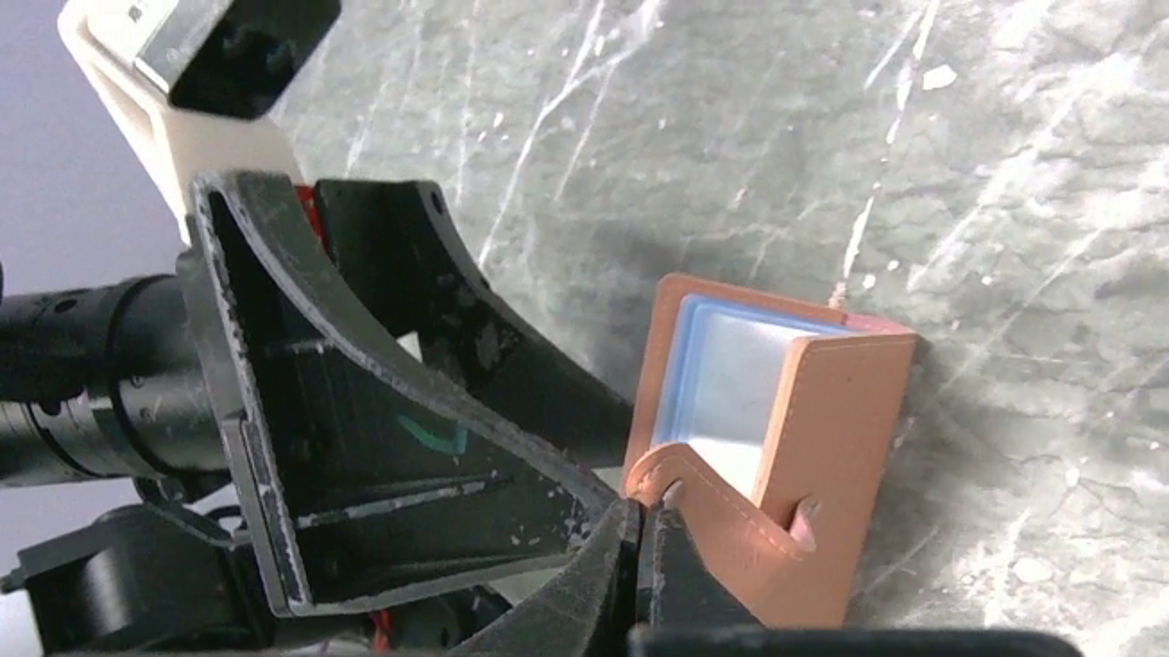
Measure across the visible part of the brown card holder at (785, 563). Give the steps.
Real span ≈ 7.9 cm
Edges: (632, 428), (878, 484)
Span in pixels = sqrt((878 - 632)^2 + (484 - 428)^2) = 252 px
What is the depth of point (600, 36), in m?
0.306
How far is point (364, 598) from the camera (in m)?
0.185
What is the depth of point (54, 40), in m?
0.474
